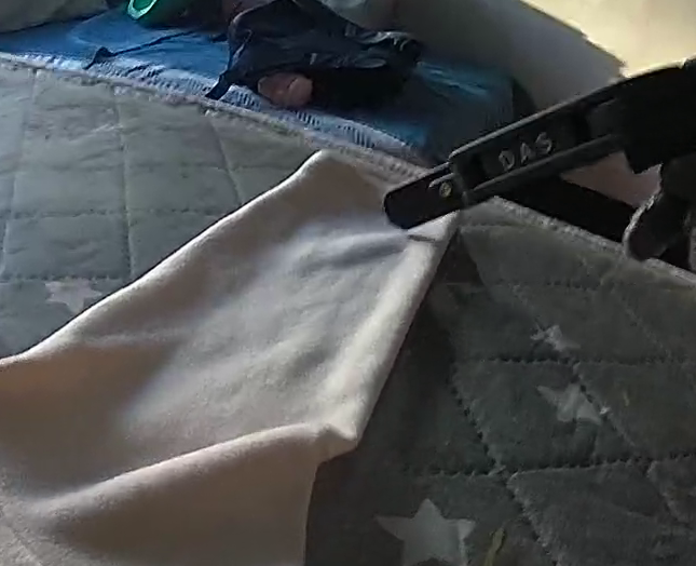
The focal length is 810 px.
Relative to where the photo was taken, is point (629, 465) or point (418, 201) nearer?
point (629, 465)

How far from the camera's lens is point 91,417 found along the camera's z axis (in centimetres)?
21.0

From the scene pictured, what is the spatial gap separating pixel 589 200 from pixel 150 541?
6.493ft

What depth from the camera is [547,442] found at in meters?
0.245

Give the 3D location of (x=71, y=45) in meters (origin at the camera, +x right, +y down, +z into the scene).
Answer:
(-0.646, -0.587, 1.793)

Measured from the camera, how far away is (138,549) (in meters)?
0.171

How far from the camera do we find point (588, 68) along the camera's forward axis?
1.900 metres

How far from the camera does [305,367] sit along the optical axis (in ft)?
0.817

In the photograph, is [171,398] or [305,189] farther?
[305,189]

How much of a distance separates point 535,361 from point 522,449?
0.169ft

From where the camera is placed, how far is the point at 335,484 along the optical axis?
215mm

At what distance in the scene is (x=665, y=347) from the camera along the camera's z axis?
30.9cm

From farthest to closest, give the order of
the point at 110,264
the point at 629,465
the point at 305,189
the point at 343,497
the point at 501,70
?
the point at 501,70 → the point at 305,189 → the point at 110,264 → the point at 629,465 → the point at 343,497

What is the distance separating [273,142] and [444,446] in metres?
0.252

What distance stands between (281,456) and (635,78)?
0.509 ft

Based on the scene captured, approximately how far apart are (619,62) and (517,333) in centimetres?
176.7

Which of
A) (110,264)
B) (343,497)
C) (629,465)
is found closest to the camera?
(343,497)

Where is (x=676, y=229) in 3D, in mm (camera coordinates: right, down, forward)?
(115, -22, 267)

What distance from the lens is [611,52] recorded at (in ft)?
6.088

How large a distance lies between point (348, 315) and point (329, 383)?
4.1cm

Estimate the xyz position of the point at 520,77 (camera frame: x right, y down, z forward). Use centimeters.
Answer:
(44.4, -53.6, 199.2)

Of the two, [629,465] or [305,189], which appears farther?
[305,189]

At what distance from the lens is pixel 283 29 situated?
1596mm
